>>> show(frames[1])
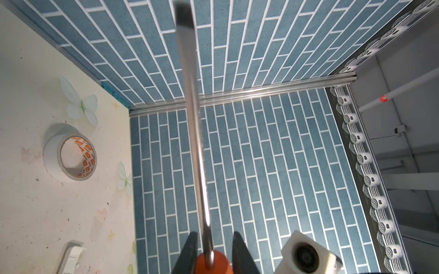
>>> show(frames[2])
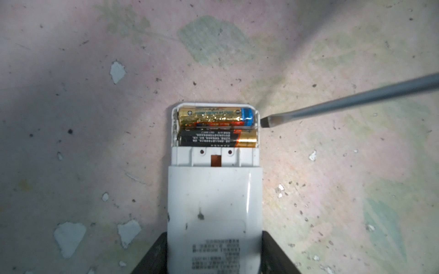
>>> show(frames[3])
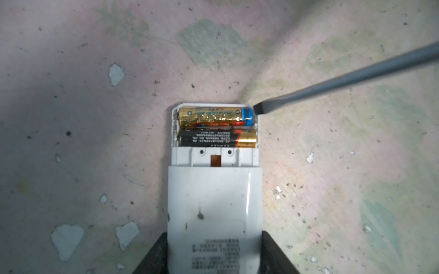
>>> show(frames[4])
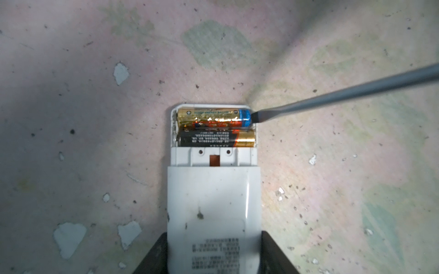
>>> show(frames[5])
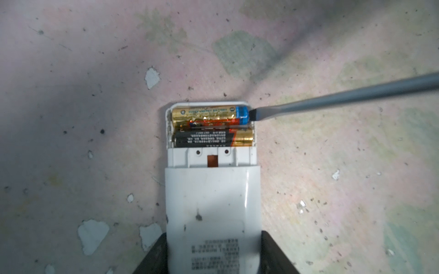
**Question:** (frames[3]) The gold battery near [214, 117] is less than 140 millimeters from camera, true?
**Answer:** yes

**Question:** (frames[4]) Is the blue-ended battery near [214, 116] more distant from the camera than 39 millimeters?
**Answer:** yes

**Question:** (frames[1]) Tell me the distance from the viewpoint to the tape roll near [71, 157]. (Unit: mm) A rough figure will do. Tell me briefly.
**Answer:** Roughly 322 millimeters from the viewpoint.

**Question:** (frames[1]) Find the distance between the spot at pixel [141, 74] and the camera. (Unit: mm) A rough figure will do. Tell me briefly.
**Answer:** About 480 millimeters from the camera.

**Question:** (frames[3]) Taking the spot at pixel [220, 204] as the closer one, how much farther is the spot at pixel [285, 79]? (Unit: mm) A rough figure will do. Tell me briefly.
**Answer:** Just about 22 millimeters.

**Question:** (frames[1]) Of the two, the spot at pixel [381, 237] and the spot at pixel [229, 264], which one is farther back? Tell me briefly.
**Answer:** The spot at pixel [381, 237] is the farther one.

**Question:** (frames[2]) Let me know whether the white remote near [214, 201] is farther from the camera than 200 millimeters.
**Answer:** no

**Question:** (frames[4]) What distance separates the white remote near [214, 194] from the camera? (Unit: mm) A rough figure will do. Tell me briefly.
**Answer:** 83 millimeters, roughly.

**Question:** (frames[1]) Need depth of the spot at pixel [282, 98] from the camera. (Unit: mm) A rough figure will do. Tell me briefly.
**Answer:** About 661 millimeters from the camera.

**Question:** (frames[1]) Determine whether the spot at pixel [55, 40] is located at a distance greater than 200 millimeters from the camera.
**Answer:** yes

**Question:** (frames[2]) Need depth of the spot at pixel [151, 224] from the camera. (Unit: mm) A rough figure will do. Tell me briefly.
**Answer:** The camera is 98 millimeters from the spot at pixel [151, 224].

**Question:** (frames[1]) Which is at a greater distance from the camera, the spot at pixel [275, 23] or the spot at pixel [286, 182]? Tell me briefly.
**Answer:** That would be the spot at pixel [286, 182].

